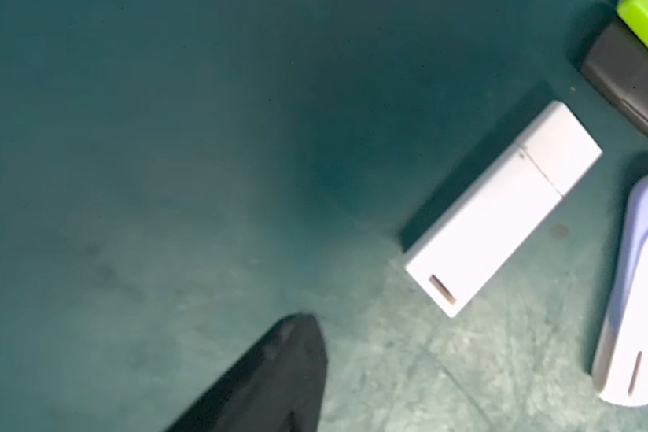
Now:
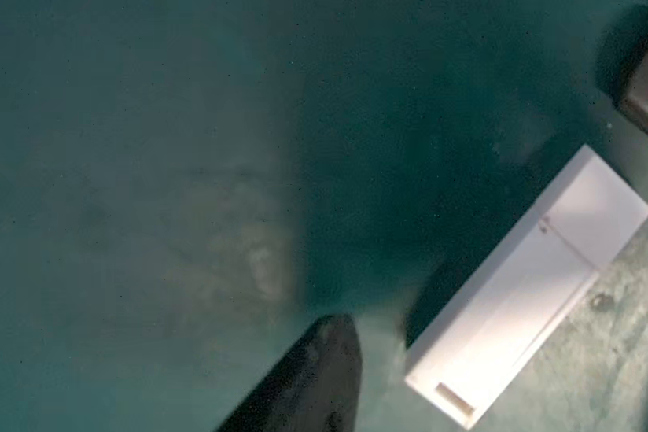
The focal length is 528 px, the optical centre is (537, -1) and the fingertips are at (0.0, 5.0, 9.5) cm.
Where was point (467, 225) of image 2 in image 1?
[462, 153]
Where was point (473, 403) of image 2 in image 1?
[457, 295]
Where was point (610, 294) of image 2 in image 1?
[565, 225]
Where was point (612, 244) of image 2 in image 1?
[572, 174]
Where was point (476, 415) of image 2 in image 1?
[458, 306]
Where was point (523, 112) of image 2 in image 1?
[510, 68]
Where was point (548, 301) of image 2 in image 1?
[521, 218]
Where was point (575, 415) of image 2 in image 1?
[533, 329]
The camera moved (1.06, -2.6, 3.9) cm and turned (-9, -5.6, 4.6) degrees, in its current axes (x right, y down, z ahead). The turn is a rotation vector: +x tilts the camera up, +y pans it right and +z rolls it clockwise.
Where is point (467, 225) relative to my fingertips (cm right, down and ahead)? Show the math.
In image 1: (462, 153)
Lens distortion: small
Without the rotation = (462, 153) rotated by (9, 5.6, -4.6) degrees = (525, 69)
Disparity in y = 69 - 225 = -156 px
Pixels from centre = 69 - (-1) = 70 px
Depth = (focal length * move down - pixels from centre * move ahead) / disparity = (528 * (-2.6) - 70 * 3.9) / (-156) = (-1372.8 - 273) / (-156) = -1645.8 / (-156) = 10.5 cm
Right of the camera: about -1.4 cm
Down from the camera: about 4.2 cm
Offset = (right, down, depth) - fingertips = (-1.4, 4.2, 10.5) - (0.0, 5.0, 9.5) = (-1.4, -0.8, 1.0) cm
Is that point where the fingertips would close? maybe
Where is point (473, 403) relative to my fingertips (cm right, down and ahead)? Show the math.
In image 1: (457, 295)
Lens distortion: small
Without the rotation = (457, 295) rotated by (9, 5.6, -4.6) degrees = (532, 195)
Disparity in y = 195 - 403 = -208 px
Pixels from centre = 195 - (-1) = 196 px
Depth = (focal length * move down - pixels from centre * move ahead) / disparity = (528 * (-2.6) - 196 * 3.9) / (-208) = (-1372.8 - 764.4) / (-208) = -2137.2 / (-208) = 10.3 cm
Right of the camera: about -1.2 cm
Down from the camera: about 7.4 cm
Offset = (right, down, depth) - fingertips = (-1.2, 7.4, 10.3) - (0.0, 5.0, 9.5) = (-1.2, 2.4, 0.8) cm
Is that point where the fingertips would close? no
